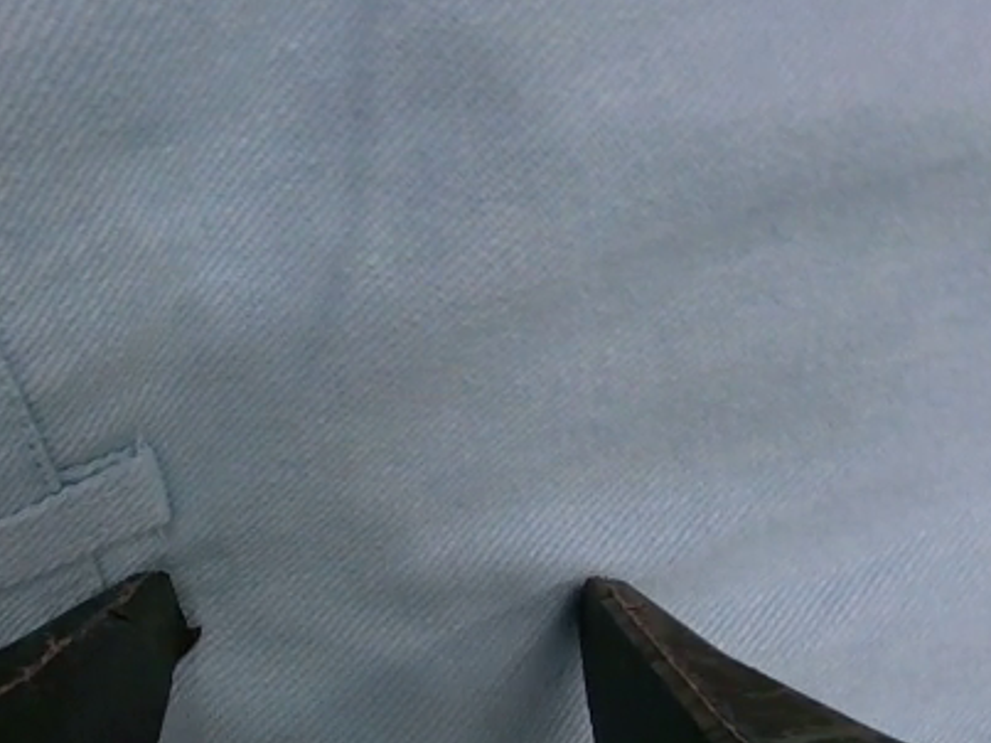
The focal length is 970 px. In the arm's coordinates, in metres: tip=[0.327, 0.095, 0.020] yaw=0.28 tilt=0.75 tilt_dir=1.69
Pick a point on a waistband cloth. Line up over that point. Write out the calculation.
Waistband cloth: pixel (620, 262)
Going straight down, the gripper lands at: (369, 600)
Offset right in the image ≈ 0.036 m
Offset up in the image ≈ 0.051 m
Image right, in the arm's axes = (cos(yaw), sin(yaw)) = (cos(0.28), sin(0.28)) = (0.961, 0.276)
Image up, in the arm's axes = (-sin(yaw), cos(yaw)) = (-0.276, 0.961)
Move = offset right × image right + offset up × image up = 0.036 × (0.961, 0.276) + 0.051 × (-0.276, 0.961) = (0.021, 0.059) m
Target = tip + move = (0.327, 0.095) + (0.021, 0.059) = (0.348, 0.154) m
Length of the move = √(0.021² + 0.059²) = 0.063 m
Lined up to begin with (within 0.02 m)? 0.063 ≥ 0.02, so no
